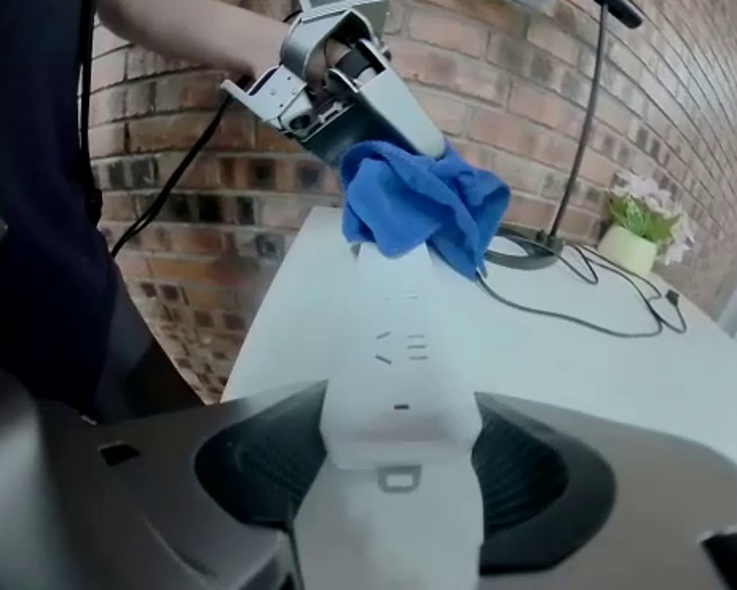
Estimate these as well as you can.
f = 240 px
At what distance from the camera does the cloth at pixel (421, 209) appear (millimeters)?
Roughly 183 mm.
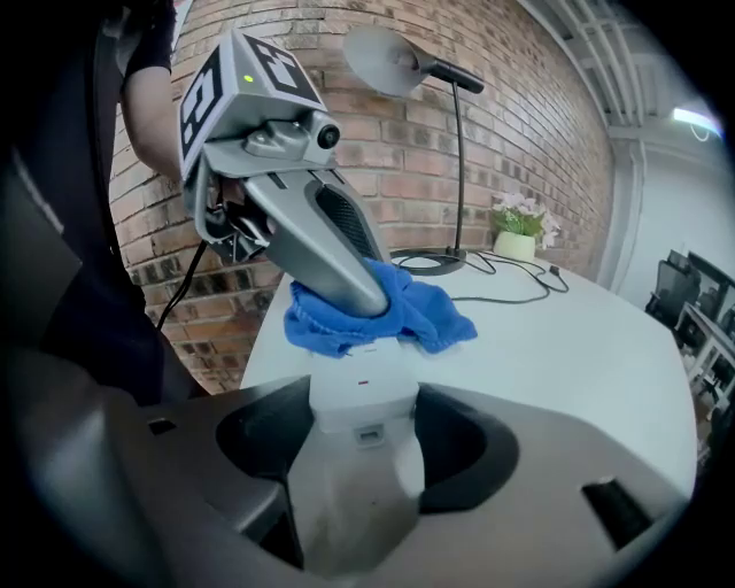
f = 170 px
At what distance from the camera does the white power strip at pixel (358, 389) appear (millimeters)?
Roughly 77 mm.
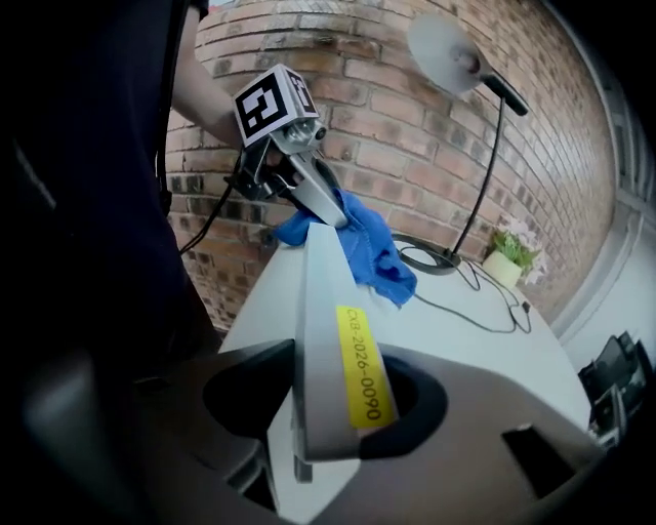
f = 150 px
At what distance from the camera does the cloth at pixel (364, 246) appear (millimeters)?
Roughly 176 mm.
